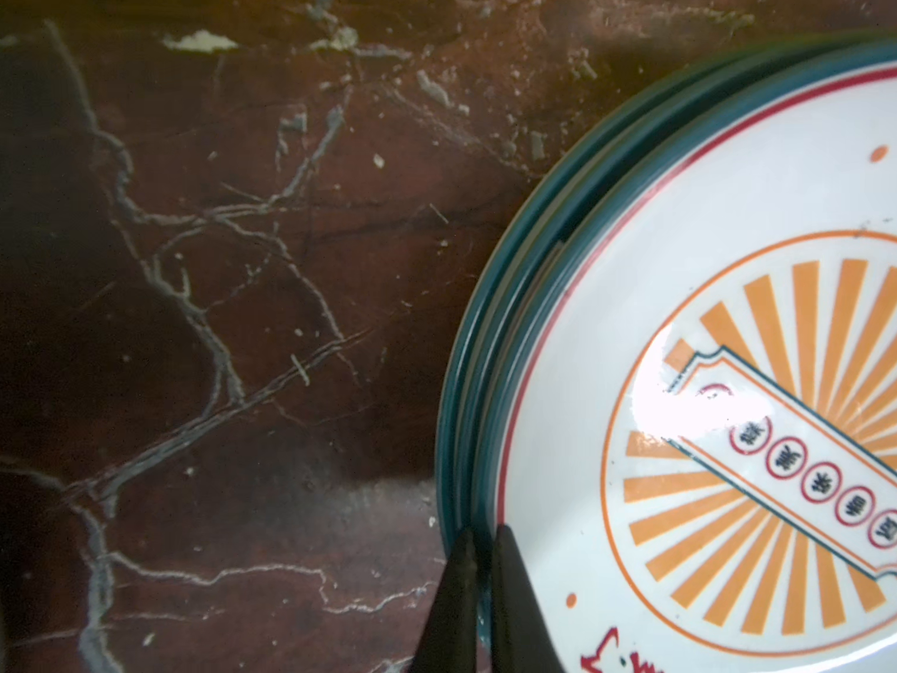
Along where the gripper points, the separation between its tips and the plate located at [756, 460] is 1.0 in.
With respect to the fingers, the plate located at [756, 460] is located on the right.
